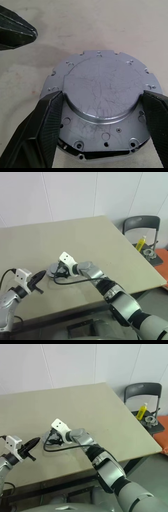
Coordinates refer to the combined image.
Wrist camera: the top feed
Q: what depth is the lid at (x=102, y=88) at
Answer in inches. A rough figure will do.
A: 4
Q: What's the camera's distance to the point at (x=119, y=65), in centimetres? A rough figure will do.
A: 11
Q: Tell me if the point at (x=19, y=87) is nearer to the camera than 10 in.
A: yes
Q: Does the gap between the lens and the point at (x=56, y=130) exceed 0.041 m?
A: yes
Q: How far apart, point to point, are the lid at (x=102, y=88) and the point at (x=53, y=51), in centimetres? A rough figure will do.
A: 11
